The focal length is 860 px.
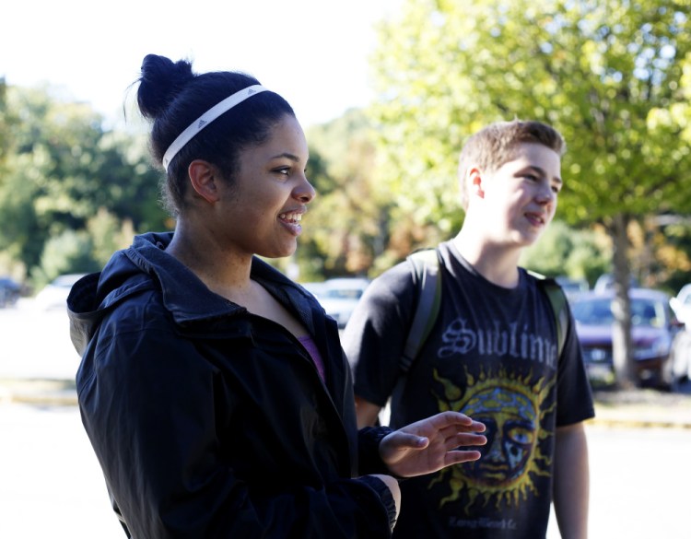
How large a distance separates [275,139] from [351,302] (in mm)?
23181

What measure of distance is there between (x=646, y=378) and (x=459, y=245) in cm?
1230

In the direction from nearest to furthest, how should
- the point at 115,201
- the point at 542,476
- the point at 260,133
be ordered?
1. the point at 260,133
2. the point at 542,476
3. the point at 115,201

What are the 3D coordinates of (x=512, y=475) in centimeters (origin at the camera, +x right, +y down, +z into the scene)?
(55, 68, 281)

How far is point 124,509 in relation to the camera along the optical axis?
1.62 meters

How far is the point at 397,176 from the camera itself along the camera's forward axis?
48.3 ft

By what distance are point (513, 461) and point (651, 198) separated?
10.7 meters

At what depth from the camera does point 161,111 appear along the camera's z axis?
1992mm

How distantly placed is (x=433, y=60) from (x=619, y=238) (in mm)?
4118

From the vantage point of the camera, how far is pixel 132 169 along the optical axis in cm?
5350

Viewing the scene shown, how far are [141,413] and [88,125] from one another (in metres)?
58.2

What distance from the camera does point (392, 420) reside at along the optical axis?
292cm

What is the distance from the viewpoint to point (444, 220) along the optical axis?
14469 millimetres

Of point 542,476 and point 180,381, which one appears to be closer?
point 180,381

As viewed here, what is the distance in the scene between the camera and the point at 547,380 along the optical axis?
2.99 metres

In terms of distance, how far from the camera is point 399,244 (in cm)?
4562

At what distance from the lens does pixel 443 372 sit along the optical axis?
9.33 ft

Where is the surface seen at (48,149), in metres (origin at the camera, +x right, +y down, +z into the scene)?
(-18.84, -7.59, 54.28)

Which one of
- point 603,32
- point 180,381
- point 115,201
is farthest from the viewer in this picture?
point 115,201

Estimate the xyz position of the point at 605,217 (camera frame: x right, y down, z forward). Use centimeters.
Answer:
(421, -83, 1384)

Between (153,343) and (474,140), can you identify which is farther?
(474,140)

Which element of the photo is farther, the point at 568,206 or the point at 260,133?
the point at 568,206

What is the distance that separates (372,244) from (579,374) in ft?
152
